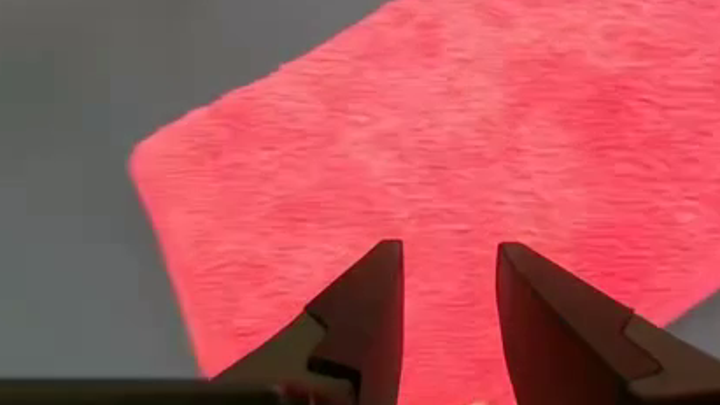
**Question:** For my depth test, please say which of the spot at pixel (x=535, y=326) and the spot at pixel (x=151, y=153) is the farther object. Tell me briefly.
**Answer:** The spot at pixel (x=151, y=153) is further.

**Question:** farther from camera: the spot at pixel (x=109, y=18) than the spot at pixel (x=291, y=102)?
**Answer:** Yes.

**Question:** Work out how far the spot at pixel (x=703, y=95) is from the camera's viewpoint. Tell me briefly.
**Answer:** I'd estimate 17.9 cm.

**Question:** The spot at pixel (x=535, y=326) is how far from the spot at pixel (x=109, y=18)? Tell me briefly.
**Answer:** About 25.6 cm, straight-line.

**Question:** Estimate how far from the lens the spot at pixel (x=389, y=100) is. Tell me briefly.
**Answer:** I'd estimate 20.7 cm.

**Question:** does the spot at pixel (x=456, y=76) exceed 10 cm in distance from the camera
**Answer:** Yes.

